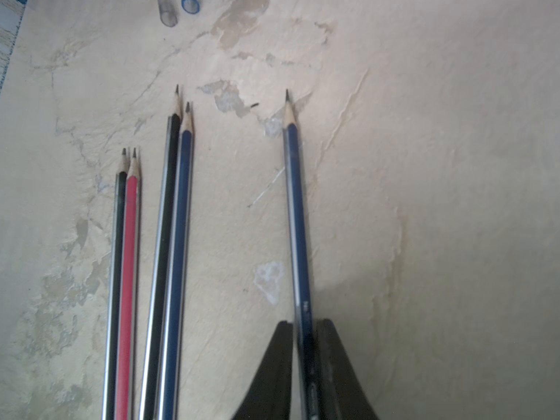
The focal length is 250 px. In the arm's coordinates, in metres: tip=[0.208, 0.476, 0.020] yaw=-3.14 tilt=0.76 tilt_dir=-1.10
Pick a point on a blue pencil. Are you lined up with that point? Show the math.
Blue pencil: at (296, 216)
Spot straight below the gripper: (307, 338)
Error right in the picture ≈ -0.006 m
Error up in the picture ≈ 0.045 m
Picture right, in the arm's axes = (cos(yaw), sin(yaw)) = (cos(-3.14), sin(-3.14)) = (-1.000, -0.002)
Picture up, in the arm's axes = (-sin(yaw), cos(yaw)) = (0.002, -1.000)
Move = error right × picture right + error up × picture up = -0.006 × (-1.000, -0.002) + 0.045 × (0.002, -1.000) = (0.006, -0.045) m
Goal = tip + move = (0.208, 0.476) + (0.006, -0.045) = (0.214, 0.431) m
Distance to move = √(0.006² + (-0.045)²) = 0.045 m
Lined up (within 0.02 m)? 0.045 ≥ 0.02, so no
